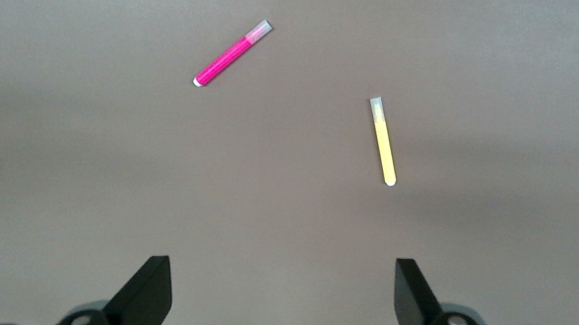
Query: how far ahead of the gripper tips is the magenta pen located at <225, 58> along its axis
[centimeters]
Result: 38.0 cm
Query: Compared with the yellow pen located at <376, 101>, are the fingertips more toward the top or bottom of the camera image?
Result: bottom
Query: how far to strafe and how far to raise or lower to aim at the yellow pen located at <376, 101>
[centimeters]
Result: 10.5 cm to the right, 5.3 cm up
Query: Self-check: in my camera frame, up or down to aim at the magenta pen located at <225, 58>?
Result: up
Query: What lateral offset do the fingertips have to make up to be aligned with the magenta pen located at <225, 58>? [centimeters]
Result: 10.6 cm to the left
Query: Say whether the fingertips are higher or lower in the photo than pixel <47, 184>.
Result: lower
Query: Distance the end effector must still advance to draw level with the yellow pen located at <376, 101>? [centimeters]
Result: 38.8 cm
